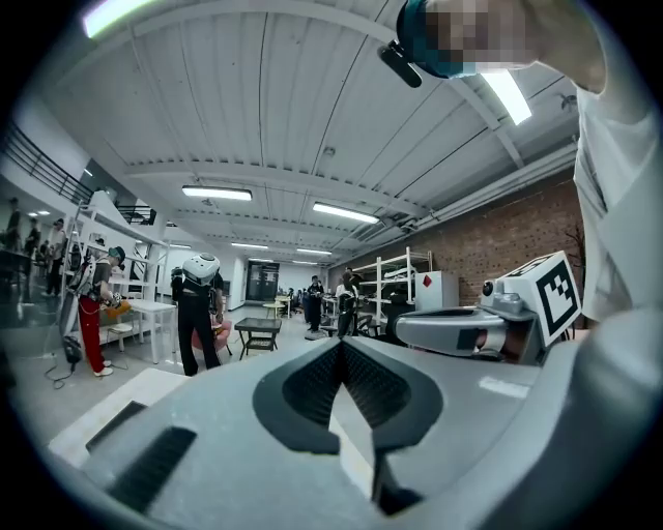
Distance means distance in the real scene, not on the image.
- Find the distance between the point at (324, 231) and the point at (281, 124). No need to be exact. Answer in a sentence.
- The estimated distance from the point at (281, 124) to the point at (324, 231) is 10 feet.
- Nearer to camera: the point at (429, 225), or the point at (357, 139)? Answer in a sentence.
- The point at (429, 225) and the point at (357, 139) differ in depth, and the closer of them is the point at (357, 139).
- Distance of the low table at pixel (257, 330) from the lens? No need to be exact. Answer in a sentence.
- The low table at pixel (257, 330) appears at a camera distance of 6 feet.
